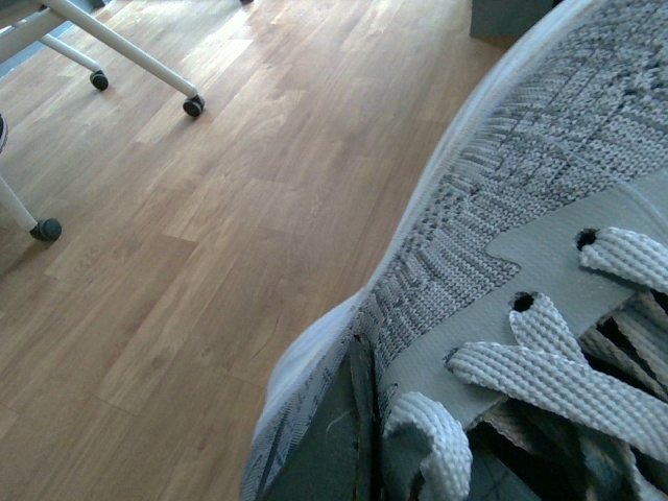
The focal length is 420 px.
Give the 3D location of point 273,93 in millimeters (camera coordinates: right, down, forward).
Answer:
(-157, -428, 1090)

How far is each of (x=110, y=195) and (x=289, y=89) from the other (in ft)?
1.70

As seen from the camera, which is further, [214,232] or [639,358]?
[214,232]

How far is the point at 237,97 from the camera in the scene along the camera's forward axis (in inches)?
44.03

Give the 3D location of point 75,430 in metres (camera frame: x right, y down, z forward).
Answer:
(-0.405, 0.273, 0.647)

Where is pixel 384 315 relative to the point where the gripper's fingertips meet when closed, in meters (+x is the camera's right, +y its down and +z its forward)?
(0.001, -0.009, -0.018)

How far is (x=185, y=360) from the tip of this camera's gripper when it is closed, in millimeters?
644

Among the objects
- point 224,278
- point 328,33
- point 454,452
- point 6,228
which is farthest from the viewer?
point 328,33

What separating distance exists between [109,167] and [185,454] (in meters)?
0.78

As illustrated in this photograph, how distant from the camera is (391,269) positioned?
9.1cm

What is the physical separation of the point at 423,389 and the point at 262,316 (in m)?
0.64

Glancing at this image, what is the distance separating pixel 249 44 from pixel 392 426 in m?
1.43

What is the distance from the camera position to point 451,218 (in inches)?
3.45

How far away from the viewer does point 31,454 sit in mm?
639

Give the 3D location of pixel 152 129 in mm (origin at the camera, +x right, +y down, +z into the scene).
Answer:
(-485, -340, 1112)

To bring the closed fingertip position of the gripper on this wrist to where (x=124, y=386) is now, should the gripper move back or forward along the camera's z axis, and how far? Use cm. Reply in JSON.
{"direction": "forward", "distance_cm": 57.2}

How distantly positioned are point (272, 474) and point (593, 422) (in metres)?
0.08

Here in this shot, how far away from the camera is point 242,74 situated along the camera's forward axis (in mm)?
1184

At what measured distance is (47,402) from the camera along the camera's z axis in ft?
2.26

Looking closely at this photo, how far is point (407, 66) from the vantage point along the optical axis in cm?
103.6

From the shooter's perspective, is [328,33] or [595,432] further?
[328,33]

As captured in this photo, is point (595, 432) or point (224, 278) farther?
point (224, 278)

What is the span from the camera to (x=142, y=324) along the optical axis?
74.1 cm

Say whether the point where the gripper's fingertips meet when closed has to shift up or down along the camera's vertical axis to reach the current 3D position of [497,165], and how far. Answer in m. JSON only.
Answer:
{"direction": "up", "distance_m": 0.041}

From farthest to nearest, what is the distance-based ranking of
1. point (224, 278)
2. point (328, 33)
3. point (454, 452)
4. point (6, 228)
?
point (328, 33), point (6, 228), point (224, 278), point (454, 452)

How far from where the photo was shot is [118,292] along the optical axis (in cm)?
79.8

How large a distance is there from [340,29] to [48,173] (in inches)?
35.88
